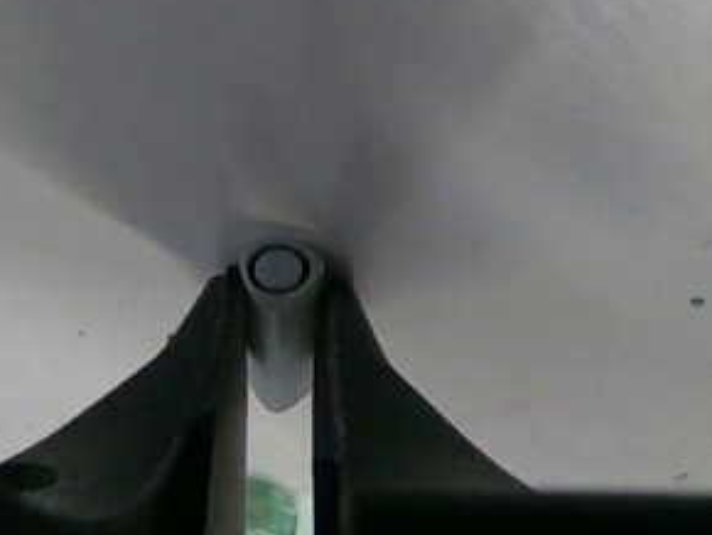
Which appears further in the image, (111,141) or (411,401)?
(111,141)

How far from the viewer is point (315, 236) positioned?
13.7cm

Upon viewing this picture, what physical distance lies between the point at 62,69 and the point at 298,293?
0.147ft

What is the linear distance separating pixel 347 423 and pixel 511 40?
4.5 cm

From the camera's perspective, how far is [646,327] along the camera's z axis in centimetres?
14.7

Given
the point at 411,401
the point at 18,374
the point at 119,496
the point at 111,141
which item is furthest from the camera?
the point at 18,374

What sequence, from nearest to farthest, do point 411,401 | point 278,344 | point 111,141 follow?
1. point 411,401
2. point 111,141
3. point 278,344

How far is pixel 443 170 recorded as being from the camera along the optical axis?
0.403 feet

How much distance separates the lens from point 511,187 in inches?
4.89

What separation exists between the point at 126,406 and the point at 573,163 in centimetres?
6.1

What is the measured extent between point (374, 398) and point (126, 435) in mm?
25

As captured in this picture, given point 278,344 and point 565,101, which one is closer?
point 565,101

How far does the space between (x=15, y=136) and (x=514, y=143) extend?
6.5 cm

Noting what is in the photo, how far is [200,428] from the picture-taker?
0.296 feet

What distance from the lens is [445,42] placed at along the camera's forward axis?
0.106 m

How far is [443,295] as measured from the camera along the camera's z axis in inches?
5.72

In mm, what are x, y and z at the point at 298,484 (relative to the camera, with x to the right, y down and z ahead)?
(-12, 45, 206)

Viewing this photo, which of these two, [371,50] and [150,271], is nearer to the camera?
[371,50]

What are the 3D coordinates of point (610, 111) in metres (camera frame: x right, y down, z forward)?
(0.030, -0.018, 0.112)

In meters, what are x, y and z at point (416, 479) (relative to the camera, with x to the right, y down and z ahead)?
(0.005, 0.017, 0.078)

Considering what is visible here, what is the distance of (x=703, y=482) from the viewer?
7.31 inches

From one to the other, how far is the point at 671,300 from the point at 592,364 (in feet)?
0.067

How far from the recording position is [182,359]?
107mm
